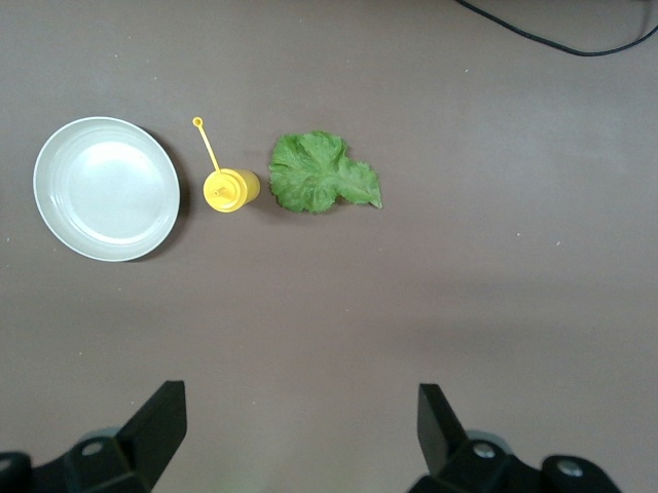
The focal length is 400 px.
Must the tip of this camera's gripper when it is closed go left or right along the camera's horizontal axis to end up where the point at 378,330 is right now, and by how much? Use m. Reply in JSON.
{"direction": "right", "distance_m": 0.084}

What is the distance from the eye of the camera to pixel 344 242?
0.593 metres

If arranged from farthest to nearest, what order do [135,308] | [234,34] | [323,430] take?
[323,430] > [135,308] > [234,34]

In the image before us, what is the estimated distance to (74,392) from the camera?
0.622 m

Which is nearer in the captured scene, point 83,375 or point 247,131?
point 247,131

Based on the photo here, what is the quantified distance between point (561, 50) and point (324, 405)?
24.92 inches

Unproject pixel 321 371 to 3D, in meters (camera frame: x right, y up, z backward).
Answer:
(-0.016, -0.194, -0.627)

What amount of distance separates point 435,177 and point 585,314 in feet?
1.076

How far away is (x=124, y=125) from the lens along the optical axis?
1.749ft

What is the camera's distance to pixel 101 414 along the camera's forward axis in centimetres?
63.0

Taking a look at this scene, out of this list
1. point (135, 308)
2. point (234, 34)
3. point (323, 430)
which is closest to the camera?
point (234, 34)

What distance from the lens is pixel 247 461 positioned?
0.652 meters

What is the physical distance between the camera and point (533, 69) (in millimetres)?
557

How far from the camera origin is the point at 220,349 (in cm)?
61.6

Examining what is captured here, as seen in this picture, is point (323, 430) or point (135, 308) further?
point (323, 430)

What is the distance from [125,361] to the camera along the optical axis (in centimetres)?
61.5

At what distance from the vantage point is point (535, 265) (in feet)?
1.990

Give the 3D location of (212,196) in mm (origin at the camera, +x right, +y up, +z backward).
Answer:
(-128, 55, -427)

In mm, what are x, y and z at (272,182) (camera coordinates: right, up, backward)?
(-84, 94, -569)

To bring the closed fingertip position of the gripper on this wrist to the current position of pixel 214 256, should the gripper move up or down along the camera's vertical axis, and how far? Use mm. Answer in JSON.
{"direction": "up", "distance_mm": 48}

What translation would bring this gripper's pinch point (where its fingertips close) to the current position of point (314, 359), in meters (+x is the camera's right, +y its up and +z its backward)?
(-0.017, -0.115, -0.459)

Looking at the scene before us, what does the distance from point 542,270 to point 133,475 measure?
2.087 ft

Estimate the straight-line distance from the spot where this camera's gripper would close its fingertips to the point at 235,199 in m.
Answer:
0.303

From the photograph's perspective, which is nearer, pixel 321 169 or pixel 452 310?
pixel 321 169

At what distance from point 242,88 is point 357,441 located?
573mm

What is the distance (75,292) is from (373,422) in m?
0.506

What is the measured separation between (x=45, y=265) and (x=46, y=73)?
0.891ft
